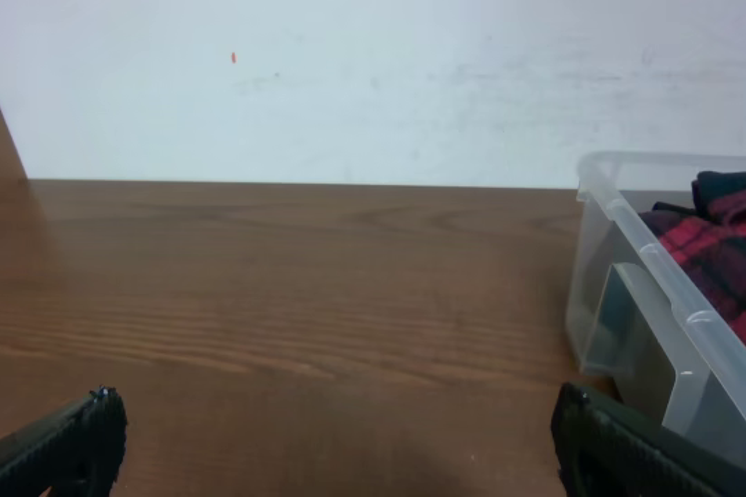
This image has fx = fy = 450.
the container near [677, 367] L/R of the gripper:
right
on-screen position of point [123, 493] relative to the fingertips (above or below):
below
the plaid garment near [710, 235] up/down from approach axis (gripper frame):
down 3.4 cm
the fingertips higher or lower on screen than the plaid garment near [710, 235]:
lower
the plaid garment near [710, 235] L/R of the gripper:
right
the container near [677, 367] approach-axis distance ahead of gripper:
7.9 cm
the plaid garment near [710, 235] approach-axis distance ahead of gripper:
16.5 cm
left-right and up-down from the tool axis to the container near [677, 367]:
right 15.1 cm; down 5.8 cm
